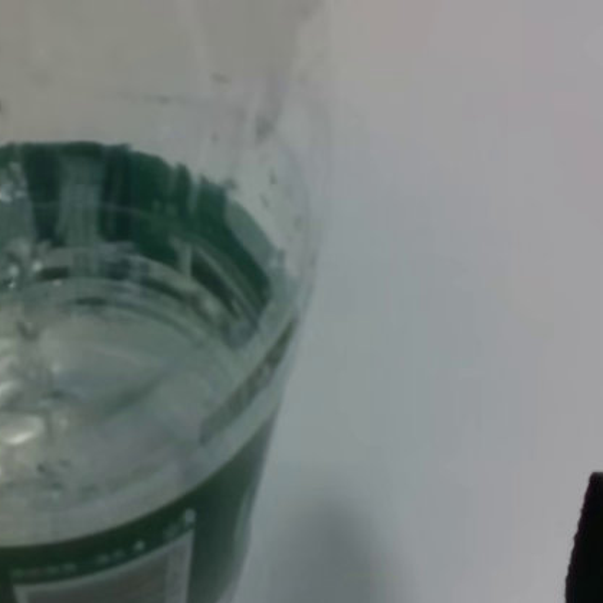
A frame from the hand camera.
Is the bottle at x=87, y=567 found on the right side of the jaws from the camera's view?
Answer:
no
